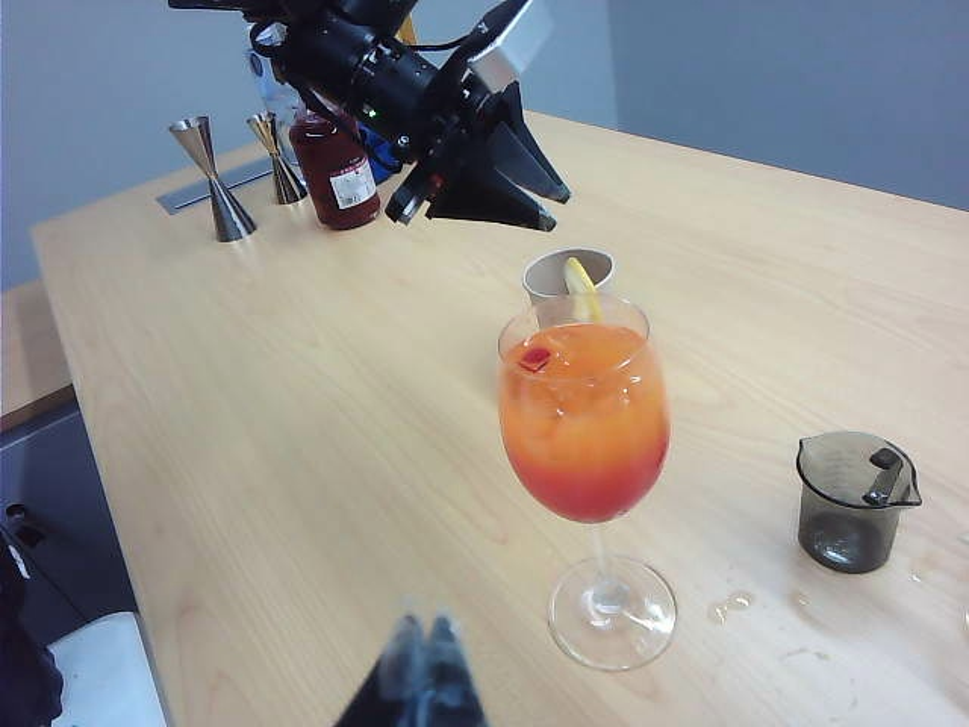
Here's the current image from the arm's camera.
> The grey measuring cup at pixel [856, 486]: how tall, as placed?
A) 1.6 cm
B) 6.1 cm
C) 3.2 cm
B)
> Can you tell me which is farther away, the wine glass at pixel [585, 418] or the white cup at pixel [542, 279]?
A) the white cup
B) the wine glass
A)
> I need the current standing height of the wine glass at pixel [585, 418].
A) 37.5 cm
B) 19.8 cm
B)
